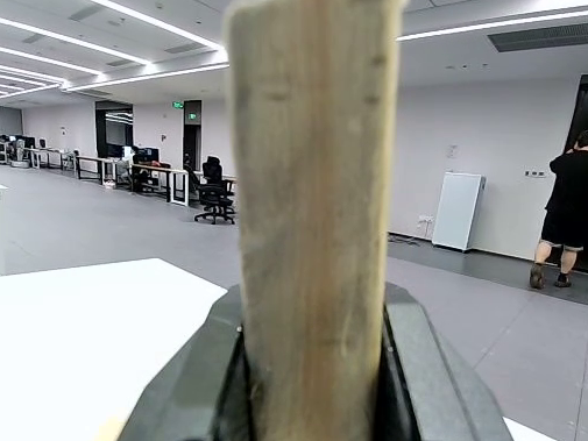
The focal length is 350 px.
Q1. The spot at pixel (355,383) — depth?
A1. 0.059 m

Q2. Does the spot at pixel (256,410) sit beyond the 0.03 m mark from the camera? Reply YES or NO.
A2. YES

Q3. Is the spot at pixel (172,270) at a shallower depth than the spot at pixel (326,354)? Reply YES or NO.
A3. NO

